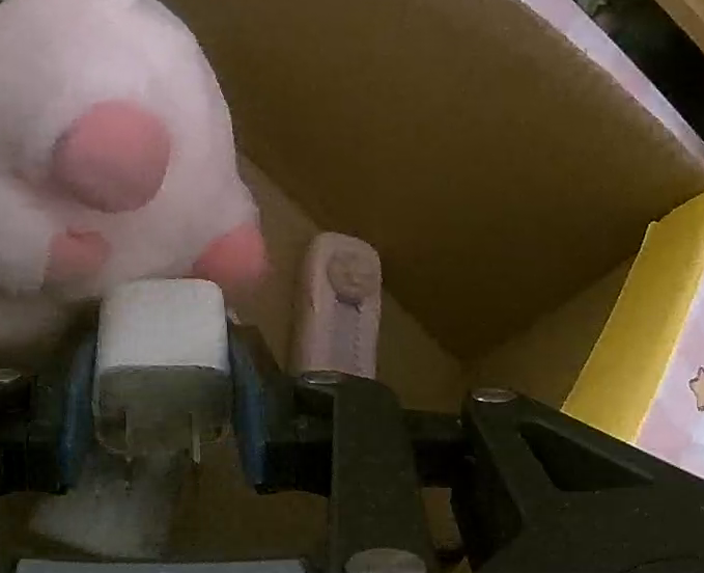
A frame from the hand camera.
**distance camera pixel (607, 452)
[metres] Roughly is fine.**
Depth: 0.09 metres.

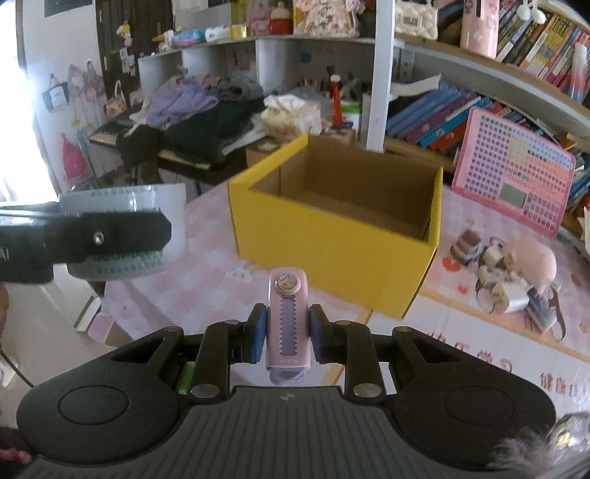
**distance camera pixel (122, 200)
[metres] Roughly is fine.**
Depth: 0.11 metres.

